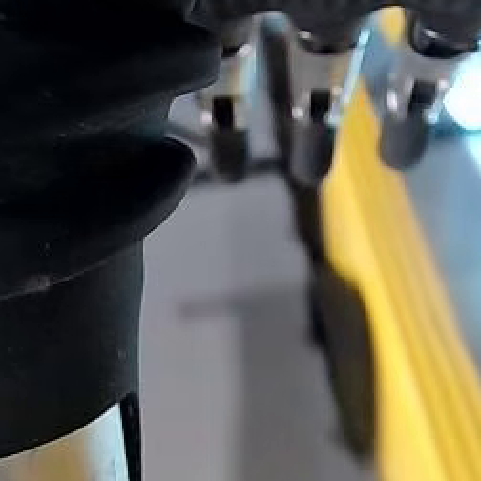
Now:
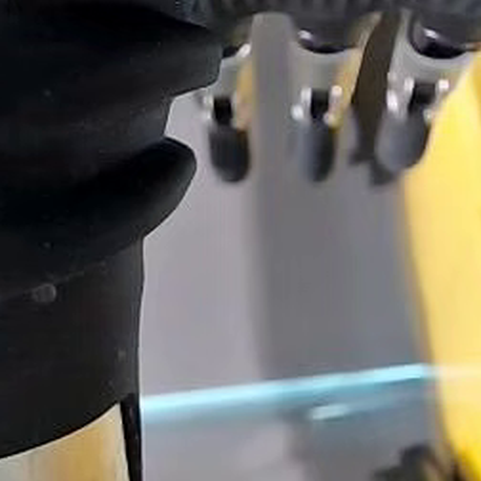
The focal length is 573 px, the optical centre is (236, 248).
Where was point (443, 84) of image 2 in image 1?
on the gripper
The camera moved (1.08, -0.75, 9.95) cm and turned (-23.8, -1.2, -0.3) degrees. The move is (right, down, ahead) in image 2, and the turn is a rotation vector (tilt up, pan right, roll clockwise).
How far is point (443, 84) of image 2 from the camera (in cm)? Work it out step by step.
In image 1: it moves with the camera, so can't triangulate
Estimated depth ~ 16.5 cm
